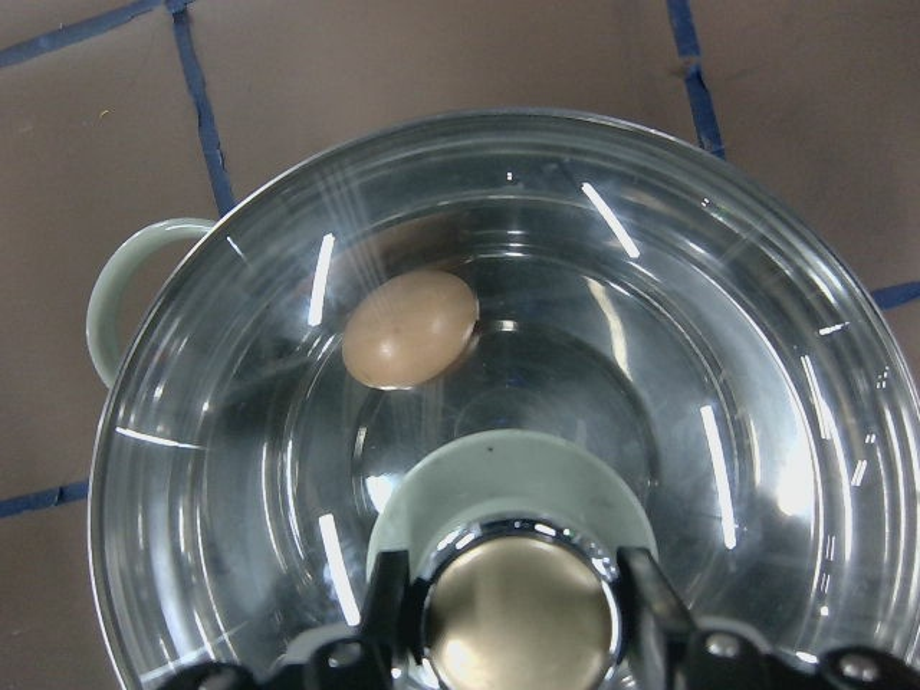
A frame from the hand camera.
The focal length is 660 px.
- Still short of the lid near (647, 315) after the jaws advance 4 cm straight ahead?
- yes
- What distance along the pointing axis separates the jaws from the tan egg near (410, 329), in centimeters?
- ~10.4 cm
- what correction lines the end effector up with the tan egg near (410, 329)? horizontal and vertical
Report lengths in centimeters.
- 3.3 cm to the left, then 5.5 cm up
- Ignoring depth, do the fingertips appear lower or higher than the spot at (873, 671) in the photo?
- higher
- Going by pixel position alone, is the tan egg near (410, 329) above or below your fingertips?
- above
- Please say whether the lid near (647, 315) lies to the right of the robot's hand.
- yes
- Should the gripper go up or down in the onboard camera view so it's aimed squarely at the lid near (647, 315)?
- up
